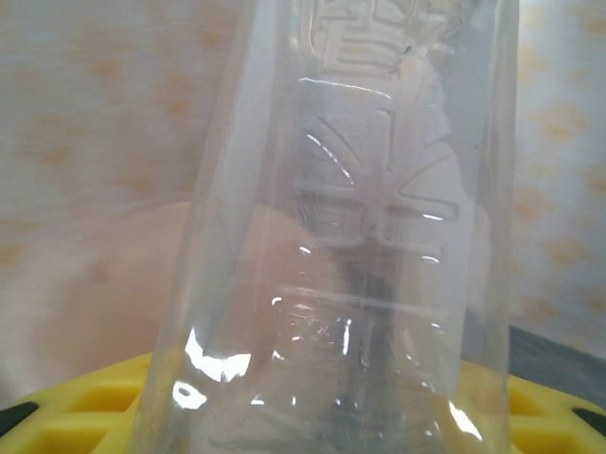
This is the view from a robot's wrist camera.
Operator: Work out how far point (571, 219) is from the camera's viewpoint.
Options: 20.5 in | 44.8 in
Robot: 20.5 in
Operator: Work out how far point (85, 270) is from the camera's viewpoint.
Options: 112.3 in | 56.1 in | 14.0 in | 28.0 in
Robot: 14.0 in
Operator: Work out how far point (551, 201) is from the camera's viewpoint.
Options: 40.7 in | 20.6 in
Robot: 20.6 in
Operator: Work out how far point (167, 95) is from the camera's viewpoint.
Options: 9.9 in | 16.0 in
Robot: 16.0 in
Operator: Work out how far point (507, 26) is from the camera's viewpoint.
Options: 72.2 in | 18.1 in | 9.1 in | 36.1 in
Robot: 18.1 in
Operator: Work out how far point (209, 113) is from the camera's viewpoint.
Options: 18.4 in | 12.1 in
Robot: 18.4 in
